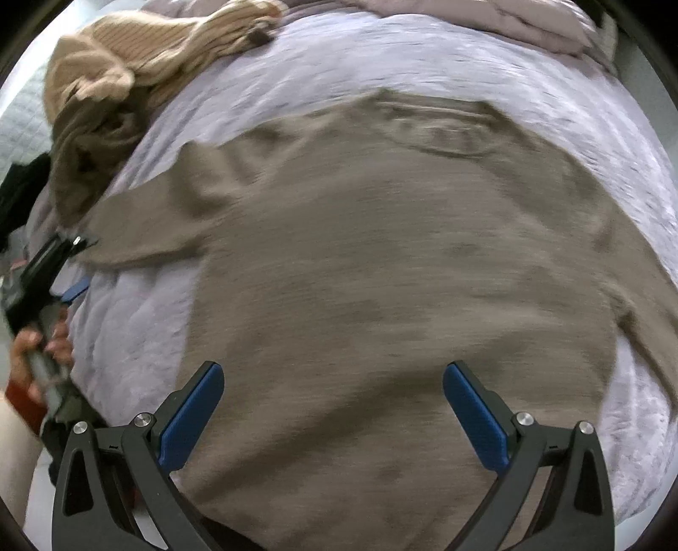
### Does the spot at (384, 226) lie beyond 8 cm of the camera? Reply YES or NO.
YES

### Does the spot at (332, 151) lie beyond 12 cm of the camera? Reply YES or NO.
YES

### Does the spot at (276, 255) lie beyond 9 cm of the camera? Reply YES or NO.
YES

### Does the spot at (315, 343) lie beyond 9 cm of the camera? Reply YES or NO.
YES

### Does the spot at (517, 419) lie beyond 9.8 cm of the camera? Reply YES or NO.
NO

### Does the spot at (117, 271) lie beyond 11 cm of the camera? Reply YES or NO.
YES

